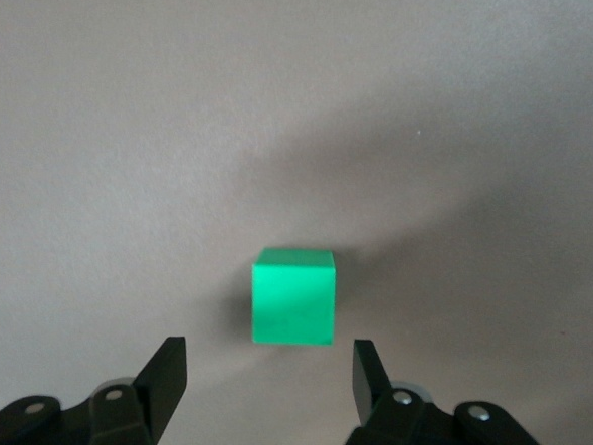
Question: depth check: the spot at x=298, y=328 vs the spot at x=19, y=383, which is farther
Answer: The spot at x=19, y=383 lies farther out.

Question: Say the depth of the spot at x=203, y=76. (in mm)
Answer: Roughly 192 mm from the viewpoint.

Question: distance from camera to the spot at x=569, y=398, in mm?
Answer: Around 201 mm.

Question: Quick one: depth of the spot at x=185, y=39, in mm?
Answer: Approximately 190 mm.

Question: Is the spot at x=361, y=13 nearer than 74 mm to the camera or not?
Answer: nope

